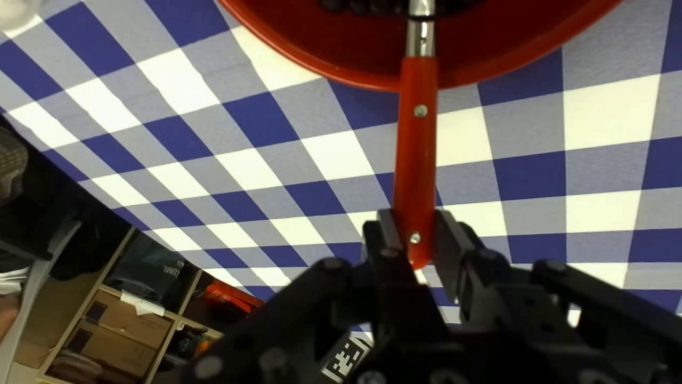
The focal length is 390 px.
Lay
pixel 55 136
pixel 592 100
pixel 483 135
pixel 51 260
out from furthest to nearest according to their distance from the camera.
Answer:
pixel 51 260 → pixel 55 136 → pixel 483 135 → pixel 592 100

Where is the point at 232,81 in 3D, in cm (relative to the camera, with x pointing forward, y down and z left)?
(25.5, -7.2, 7.0)

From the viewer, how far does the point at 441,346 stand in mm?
81

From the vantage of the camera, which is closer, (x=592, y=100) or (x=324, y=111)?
(x=592, y=100)

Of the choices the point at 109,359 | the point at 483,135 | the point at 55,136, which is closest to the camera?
the point at 483,135

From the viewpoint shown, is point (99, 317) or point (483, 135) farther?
point (99, 317)

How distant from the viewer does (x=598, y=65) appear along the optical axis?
19.5 cm

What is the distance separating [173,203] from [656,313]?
1.263ft

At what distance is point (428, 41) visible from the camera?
0.15 m

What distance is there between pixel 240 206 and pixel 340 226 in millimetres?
97

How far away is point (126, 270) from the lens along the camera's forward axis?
158.5cm

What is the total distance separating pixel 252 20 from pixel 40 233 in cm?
125.2

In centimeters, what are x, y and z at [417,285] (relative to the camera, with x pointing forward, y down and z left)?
(10.5, 2.5, -2.1)

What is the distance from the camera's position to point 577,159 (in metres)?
0.24

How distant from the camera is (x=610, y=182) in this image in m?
0.25

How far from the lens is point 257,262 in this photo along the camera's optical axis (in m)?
0.45

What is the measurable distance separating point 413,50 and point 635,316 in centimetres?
11.2

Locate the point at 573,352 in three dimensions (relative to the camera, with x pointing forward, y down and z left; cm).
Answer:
(8.0, 3.3, -4.8)

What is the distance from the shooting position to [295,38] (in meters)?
0.17

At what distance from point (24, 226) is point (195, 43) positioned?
3.911ft

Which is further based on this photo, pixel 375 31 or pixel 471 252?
pixel 375 31

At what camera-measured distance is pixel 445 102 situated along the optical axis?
0.758 feet

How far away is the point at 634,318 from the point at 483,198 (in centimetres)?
19.1
